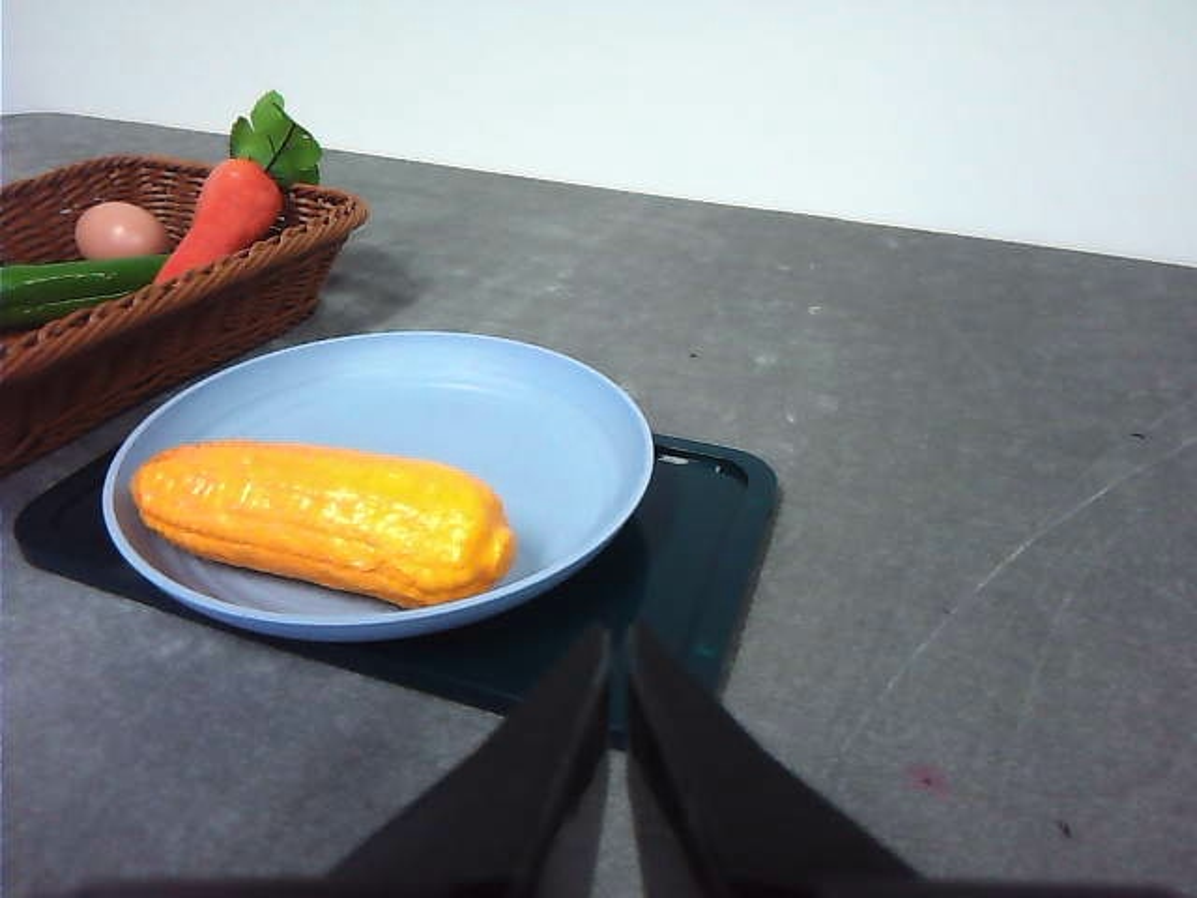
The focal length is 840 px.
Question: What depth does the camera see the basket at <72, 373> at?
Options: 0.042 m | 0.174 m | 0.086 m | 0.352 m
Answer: 0.352 m

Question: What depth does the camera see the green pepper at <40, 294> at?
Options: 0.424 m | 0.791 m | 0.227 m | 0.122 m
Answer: 0.424 m

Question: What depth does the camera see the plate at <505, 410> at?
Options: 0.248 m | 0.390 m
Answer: 0.390 m

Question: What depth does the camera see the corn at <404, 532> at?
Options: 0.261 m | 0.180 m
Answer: 0.261 m

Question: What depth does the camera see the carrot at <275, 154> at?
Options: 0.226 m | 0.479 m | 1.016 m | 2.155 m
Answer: 0.479 m

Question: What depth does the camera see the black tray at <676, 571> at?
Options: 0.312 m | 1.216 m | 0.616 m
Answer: 0.312 m

